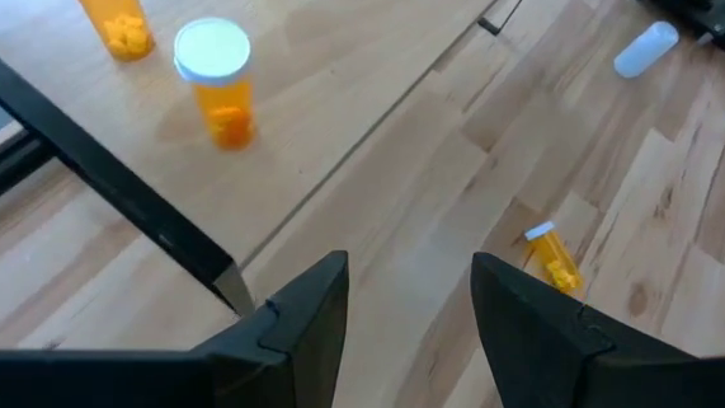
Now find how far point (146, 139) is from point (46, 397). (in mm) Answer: 185
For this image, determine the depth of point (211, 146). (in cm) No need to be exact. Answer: 20
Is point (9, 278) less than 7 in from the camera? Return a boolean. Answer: false
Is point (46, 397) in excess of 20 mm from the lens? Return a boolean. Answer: true
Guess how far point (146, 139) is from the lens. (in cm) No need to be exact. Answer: 20
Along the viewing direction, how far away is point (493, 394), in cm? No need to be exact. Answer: 33
